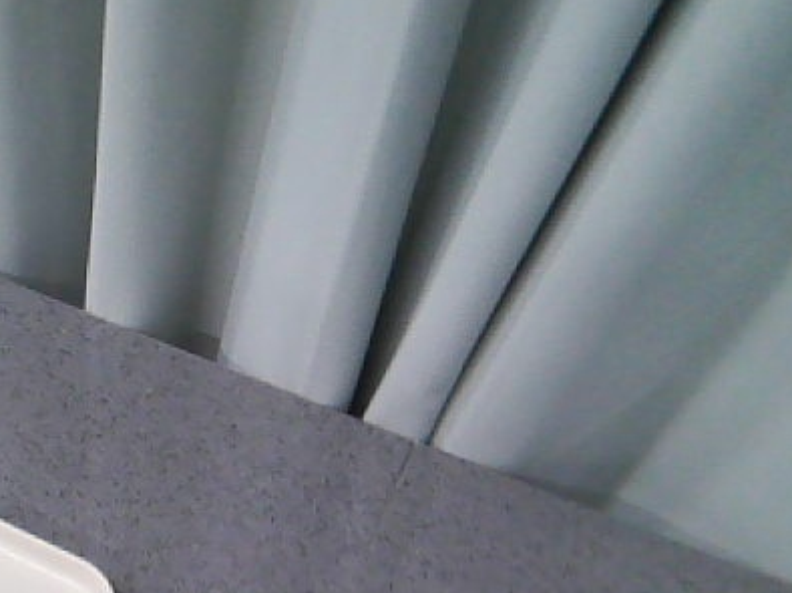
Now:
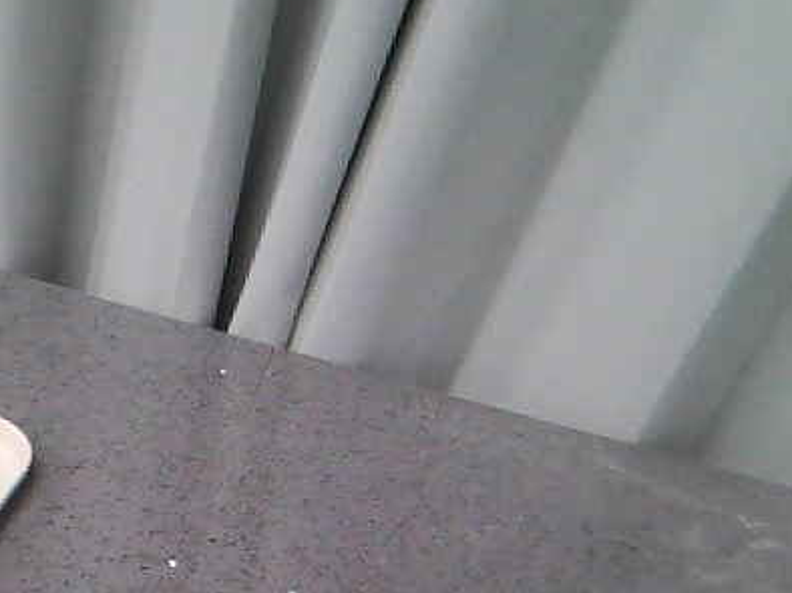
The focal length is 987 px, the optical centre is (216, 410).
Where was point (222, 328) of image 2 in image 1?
[357, 414]
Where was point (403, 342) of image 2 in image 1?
[565, 446]
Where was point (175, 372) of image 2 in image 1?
[295, 480]
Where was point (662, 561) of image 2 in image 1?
out of view
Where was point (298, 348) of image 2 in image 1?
[441, 445]
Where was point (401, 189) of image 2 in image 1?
[572, 306]
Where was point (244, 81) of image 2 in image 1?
[392, 174]
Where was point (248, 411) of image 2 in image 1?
[368, 540]
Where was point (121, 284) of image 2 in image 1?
[253, 351]
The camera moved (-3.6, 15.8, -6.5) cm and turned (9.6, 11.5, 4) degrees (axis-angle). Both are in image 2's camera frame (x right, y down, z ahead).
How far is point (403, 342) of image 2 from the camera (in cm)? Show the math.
In image 1: (565, 446)
Lens distortion: small
Corrected for the turn = (565, 446) rotated by (-9.6, -11.5, -4) degrees = (365, 592)
Parallax in y = 592 − 342 = 250 px
Pixels from centre = 592 − 410 = 182 px
Depth = (focal length × move down − pixels from centre × move ahead) / parallax = (987 × 15.8 − 182 × (-6.5)) / 250 = (15594.6 − (-1183)) / 250 = 16777.6 / 250 = 67.1 cm
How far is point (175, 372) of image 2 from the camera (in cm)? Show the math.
In image 1: (295, 480)
Lens distortion: small
Corrected for the turn = (295, 480) rotated by (-9.6, -11.5, -4) degrees = (106, 652)
Parallax in y = 652 − 372 = 280 px
Pixels from centre = 652 − 410 = 242 px
Depth = (focal length × move down − pixels from centre × move ahead) / parallax = (987 × 15.8 − 242 × (-6.5)) / 280 = (15594.6 − (-1573)) / 280 = 17167.6 / 280 = 61.3 cm
